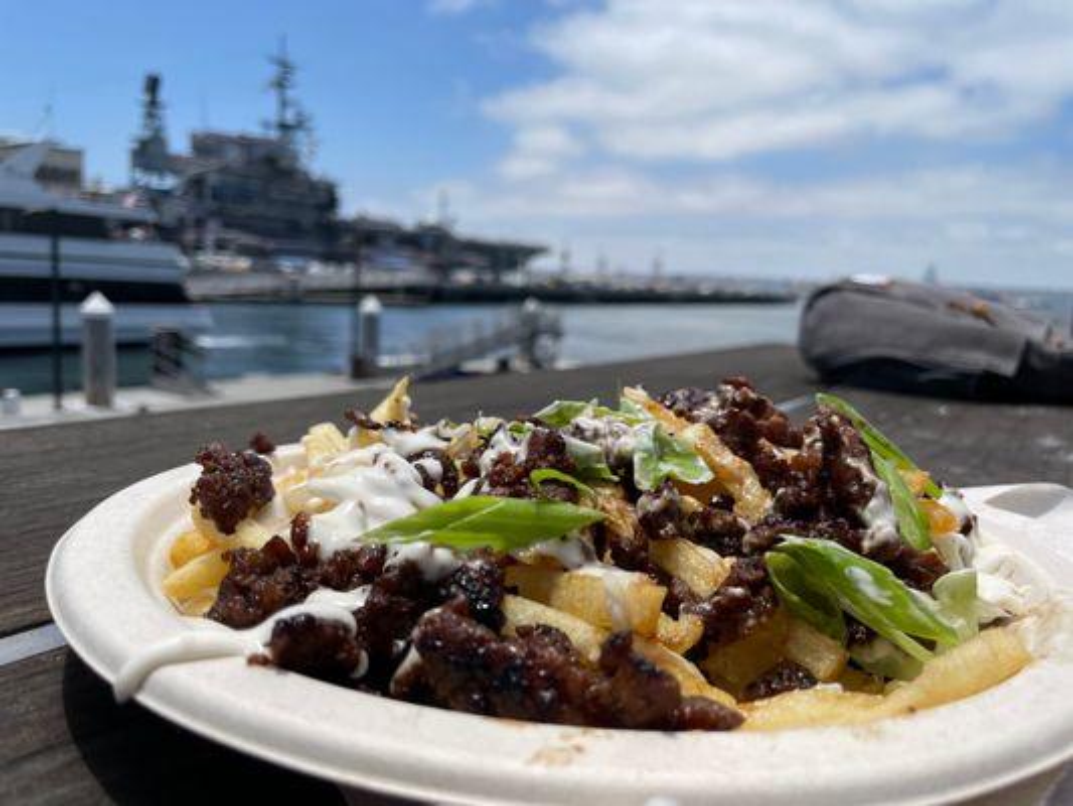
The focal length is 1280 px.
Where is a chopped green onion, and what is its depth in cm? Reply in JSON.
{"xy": [486, 522], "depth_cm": 23.3}
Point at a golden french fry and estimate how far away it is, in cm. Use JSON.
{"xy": [594, 597], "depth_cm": 23.1}
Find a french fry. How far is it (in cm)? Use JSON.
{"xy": [961, 672], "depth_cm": 22.9}
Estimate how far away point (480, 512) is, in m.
0.234
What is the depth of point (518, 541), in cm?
23.4
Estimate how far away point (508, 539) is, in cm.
23.4
